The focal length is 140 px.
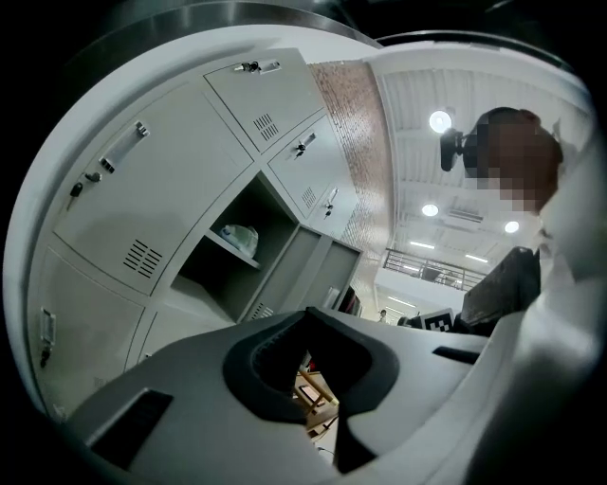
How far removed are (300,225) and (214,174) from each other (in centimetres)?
33.3

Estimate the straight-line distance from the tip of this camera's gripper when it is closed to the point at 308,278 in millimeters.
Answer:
353

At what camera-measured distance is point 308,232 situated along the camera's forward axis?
0.533 meters

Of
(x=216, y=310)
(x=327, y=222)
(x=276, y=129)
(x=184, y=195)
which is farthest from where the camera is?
(x=327, y=222)

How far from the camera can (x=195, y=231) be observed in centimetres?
28.1

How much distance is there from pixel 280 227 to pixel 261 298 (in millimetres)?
278

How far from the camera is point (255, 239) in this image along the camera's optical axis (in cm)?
48.3

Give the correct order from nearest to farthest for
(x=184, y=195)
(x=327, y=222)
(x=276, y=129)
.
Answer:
(x=184, y=195)
(x=276, y=129)
(x=327, y=222)

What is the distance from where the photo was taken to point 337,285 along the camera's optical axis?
0.443 meters

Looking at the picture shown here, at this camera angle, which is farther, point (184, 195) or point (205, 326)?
point (205, 326)

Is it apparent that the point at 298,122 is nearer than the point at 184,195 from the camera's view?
No

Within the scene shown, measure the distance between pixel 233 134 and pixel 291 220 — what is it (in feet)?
1.108

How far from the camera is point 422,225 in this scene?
4.466 metres

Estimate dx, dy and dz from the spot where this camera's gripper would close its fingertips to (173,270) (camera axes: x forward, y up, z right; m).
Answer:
(0.143, -0.012, -0.304)

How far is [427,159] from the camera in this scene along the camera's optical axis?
2.841 m

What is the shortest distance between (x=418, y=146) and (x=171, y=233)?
15.623 ft

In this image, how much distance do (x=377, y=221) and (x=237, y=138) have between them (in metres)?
3.229

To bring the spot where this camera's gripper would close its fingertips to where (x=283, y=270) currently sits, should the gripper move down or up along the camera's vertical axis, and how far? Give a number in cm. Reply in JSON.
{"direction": "down", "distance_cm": 4.9}

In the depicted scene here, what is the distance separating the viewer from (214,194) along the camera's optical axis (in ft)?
0.966

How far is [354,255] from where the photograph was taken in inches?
18.68

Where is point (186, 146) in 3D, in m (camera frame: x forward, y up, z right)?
(0.216, 0.200, -0.247)

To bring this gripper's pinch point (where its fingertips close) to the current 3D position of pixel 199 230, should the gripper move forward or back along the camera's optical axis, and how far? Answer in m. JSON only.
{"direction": "forward", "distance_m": 0.178}

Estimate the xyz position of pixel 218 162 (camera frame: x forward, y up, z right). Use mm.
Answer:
(279, 184, -200)

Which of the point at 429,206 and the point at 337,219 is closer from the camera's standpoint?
the point at 337,219

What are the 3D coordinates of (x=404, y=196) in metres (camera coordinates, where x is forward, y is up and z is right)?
(4.117, 1.507, 3.342)

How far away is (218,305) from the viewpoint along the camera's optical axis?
1.487ft

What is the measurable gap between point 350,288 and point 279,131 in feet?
4.160
